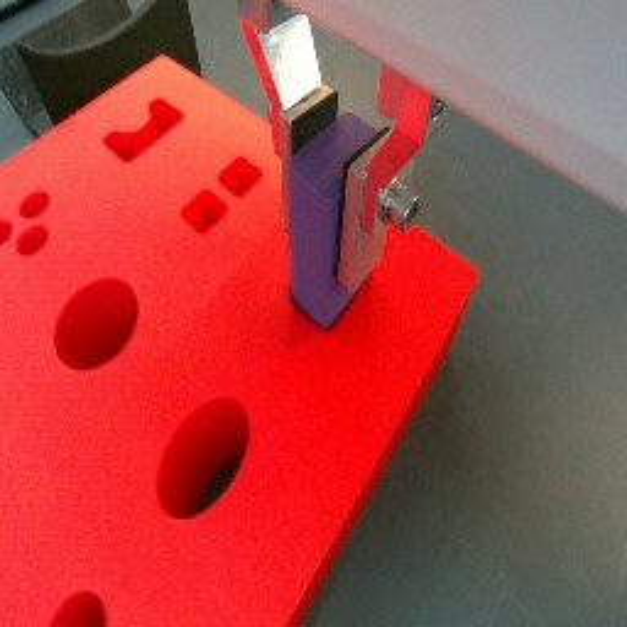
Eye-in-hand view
Is the red block at pixel x=371, y=393 less than 0.32 meters away from where the picture was taken?
yes
Given the point at x=620, y=314 and the point at x=388, y=153, return the one closer to the camera.
The point at x=388, y=153 is closest.
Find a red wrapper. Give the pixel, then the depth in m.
I can't spot any red wrapper.
Let me know the depth of the point at x=569, y=420.
I'd say 0.187 meters.
